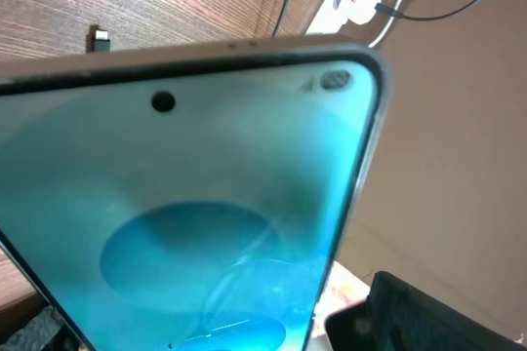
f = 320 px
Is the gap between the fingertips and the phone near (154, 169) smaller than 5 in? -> Yes.
